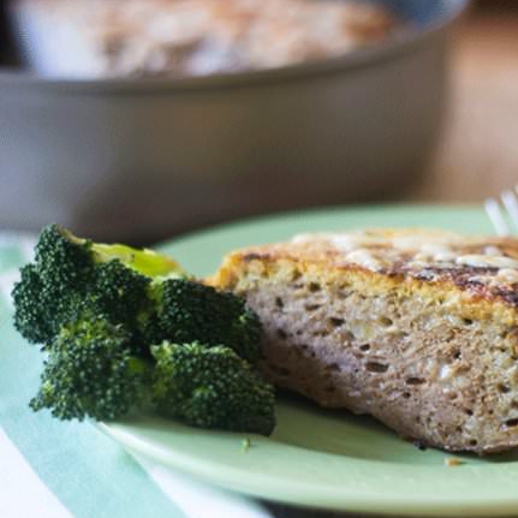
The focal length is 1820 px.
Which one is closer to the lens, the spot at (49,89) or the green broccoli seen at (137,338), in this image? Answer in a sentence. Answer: The green broccoli seen at (137,338) is closer.
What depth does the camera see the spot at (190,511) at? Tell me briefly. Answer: Looks like 50.2 centimetres.
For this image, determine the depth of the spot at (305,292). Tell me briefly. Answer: Roughly 56.6 centimetres from the viewpoint.
